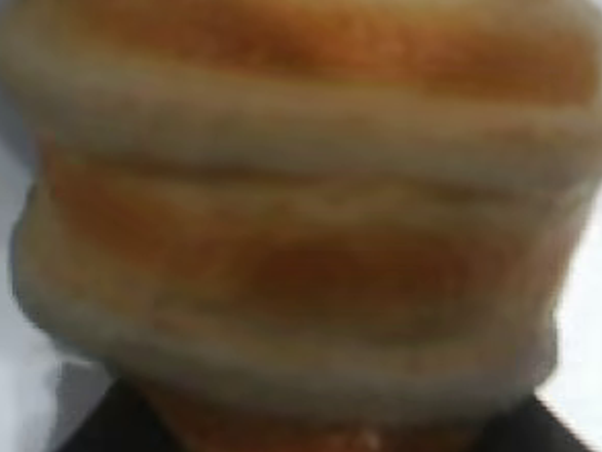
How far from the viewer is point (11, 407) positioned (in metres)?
0.166

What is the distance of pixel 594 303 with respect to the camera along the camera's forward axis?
6.22 inches

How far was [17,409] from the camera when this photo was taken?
16.6cm

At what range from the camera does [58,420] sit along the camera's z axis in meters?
0.167

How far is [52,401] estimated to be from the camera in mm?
165
